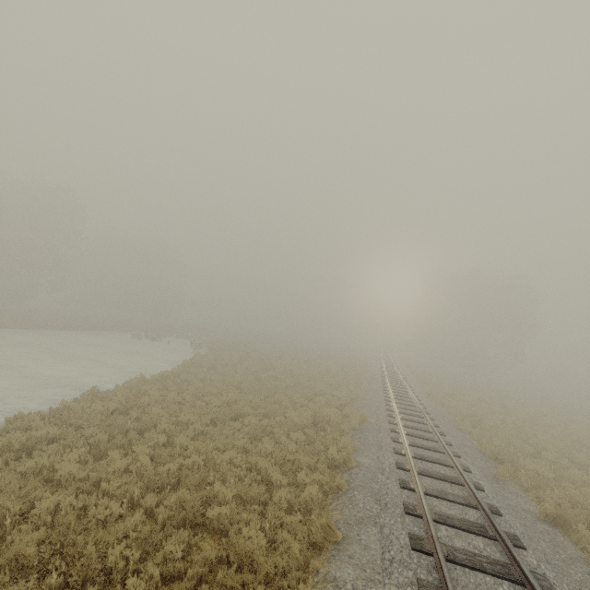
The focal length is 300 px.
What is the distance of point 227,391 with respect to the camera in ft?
53.3

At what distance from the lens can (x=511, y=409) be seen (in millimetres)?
22547

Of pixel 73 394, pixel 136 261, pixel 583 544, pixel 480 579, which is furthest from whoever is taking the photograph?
pixel 136 261

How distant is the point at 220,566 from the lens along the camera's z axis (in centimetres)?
546

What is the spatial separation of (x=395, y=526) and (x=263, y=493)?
323 cm

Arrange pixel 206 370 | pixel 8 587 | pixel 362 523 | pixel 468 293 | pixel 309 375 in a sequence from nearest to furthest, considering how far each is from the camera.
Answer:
1. pixel 8 587
2. pixel 362 523
3. pixel 206 370
4. pixel 309 375
5. pixel 468 293

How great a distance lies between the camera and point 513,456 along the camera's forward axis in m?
12.6

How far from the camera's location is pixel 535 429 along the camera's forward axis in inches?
737

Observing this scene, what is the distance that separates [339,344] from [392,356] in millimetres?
18884

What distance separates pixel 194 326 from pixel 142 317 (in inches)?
450

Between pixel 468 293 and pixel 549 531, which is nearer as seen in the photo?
pixel 549 531

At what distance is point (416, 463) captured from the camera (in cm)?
1005

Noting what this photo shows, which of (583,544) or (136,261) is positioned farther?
(136,261)

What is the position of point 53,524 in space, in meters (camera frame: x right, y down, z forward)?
(-4.53, 4.30, 5.54)

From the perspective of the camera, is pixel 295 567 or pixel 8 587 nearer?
pixel 8 587

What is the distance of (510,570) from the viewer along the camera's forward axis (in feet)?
18.6

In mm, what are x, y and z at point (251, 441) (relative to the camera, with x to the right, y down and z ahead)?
(-1657, 5530, 11164)

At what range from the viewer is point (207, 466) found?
8.76m
